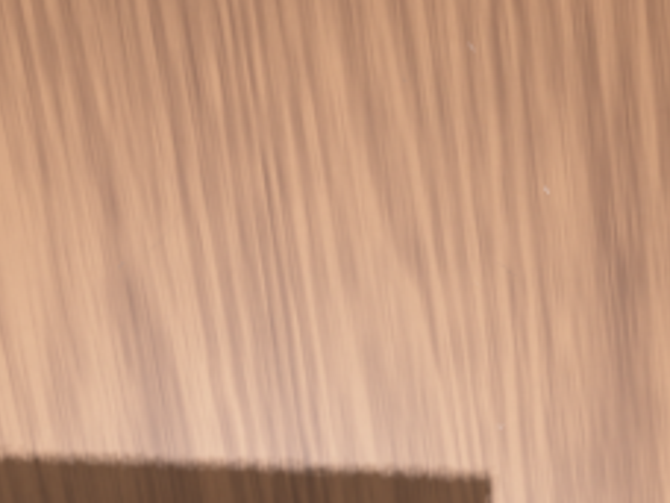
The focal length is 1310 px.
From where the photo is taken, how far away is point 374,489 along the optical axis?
16.79 inches

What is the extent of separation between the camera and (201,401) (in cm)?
41.5

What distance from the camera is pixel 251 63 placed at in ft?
1.29

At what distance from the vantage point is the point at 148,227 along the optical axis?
0.40m

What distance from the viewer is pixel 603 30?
0.40 metres

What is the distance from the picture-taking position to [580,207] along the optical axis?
41.1 cm
